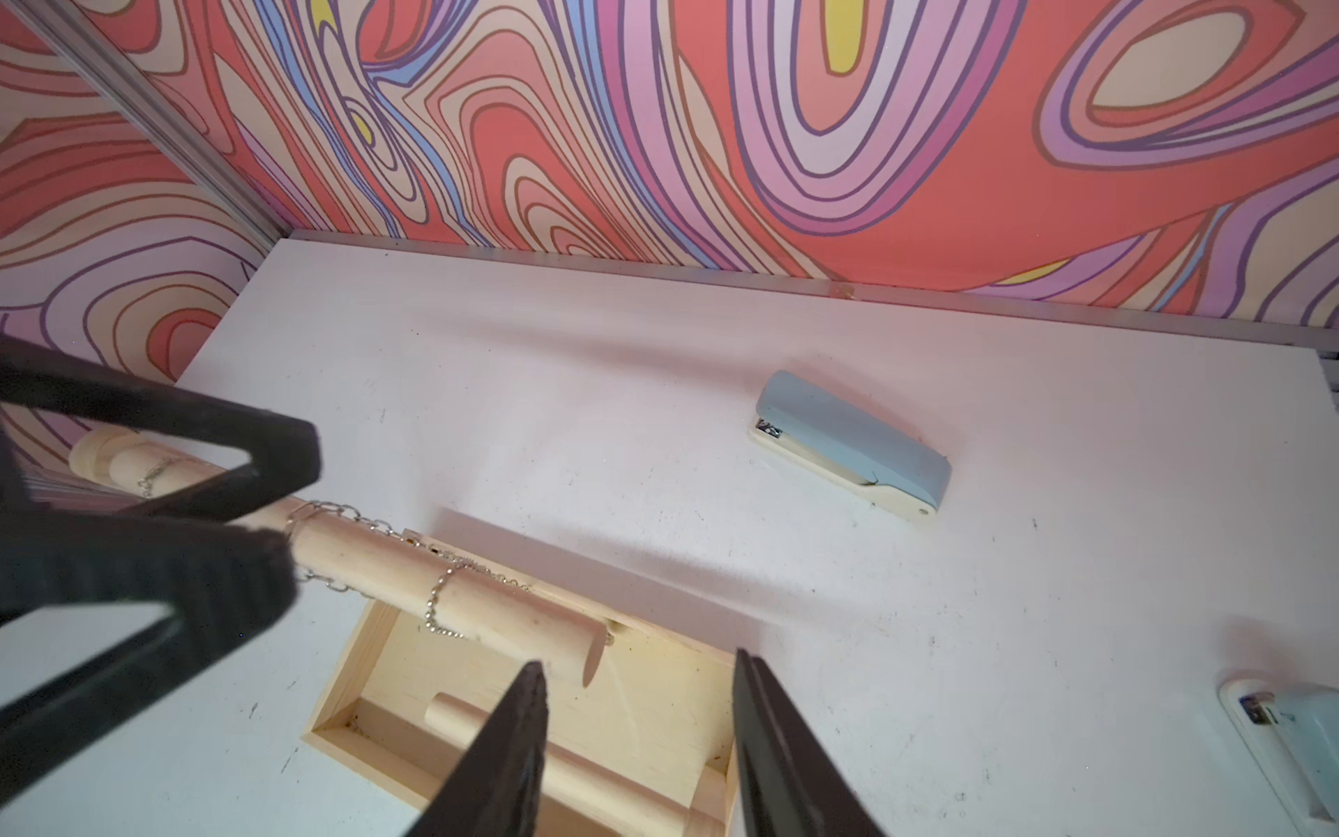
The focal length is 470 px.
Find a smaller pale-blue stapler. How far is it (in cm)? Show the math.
Location: (825, 434)
Edge pixels: (834, 482), (870, 415)
Size in pixels = sqrt((870 - 834)**2 + (482 - 415)**2) = 76 px
True size ~ 6.1 cm
Depth = focal length * true size / size in pixels = 470 * 6.1 / 76 = 37.7 cm
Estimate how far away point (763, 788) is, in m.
0.079
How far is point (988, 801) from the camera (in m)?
0.292
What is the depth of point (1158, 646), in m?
0.309
